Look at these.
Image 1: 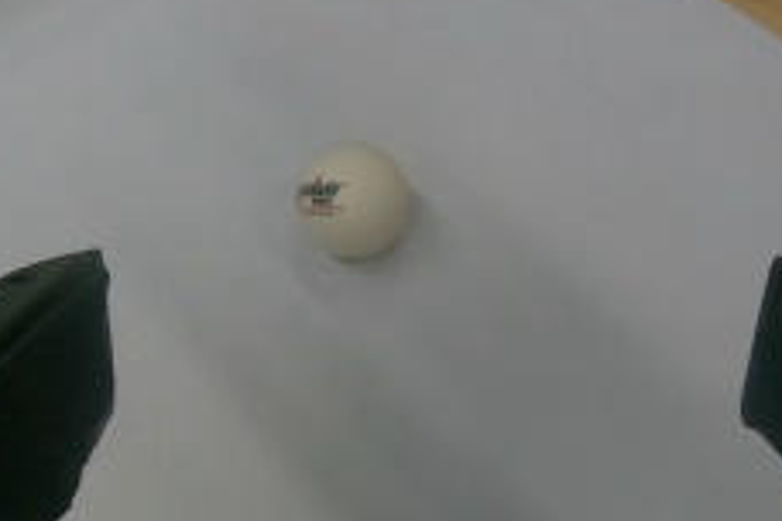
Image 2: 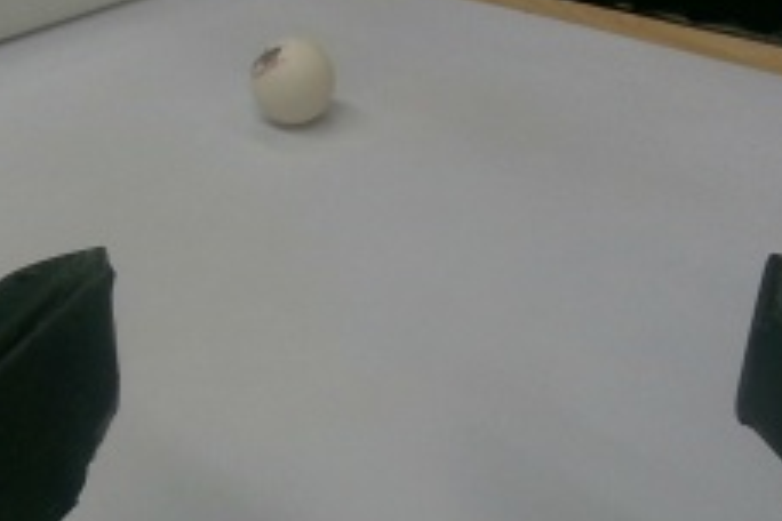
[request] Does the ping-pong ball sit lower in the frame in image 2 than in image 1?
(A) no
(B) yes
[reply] (A) no
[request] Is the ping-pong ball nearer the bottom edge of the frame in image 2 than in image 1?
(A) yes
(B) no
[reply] (B) no
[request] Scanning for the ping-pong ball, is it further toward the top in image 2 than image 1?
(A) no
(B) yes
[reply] (B) yes
